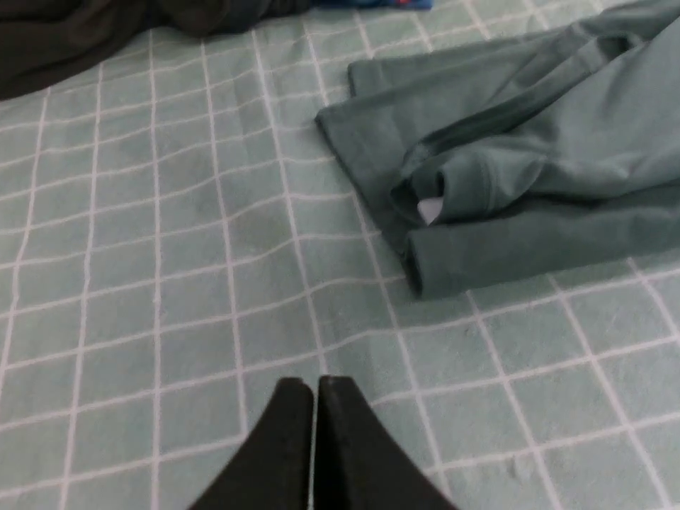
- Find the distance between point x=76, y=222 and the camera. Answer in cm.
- 45.0 centimetres.
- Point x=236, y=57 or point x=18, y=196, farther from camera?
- Point x=236, y=57.
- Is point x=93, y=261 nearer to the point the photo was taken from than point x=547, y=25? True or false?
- True.
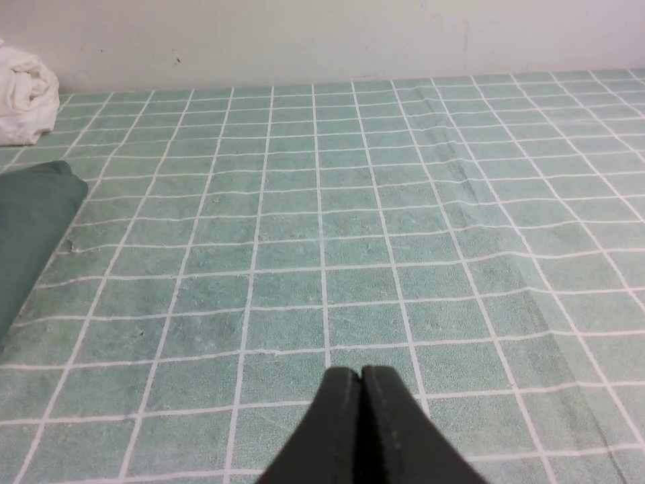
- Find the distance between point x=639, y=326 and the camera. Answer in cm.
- 35.4 centimetres.
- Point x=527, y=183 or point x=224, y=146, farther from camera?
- Point x=224, y=146.
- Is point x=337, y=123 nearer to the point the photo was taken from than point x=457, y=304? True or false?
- False.
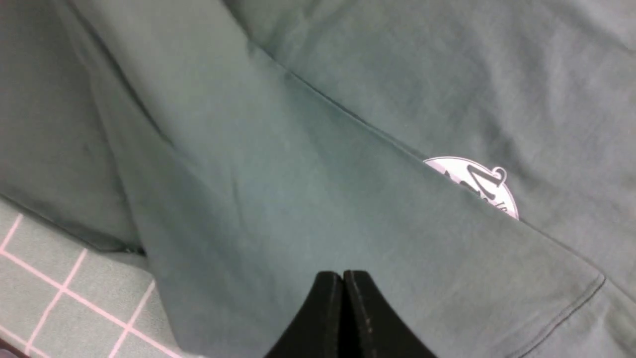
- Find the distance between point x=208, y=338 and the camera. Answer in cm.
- 27.5 centimetres.
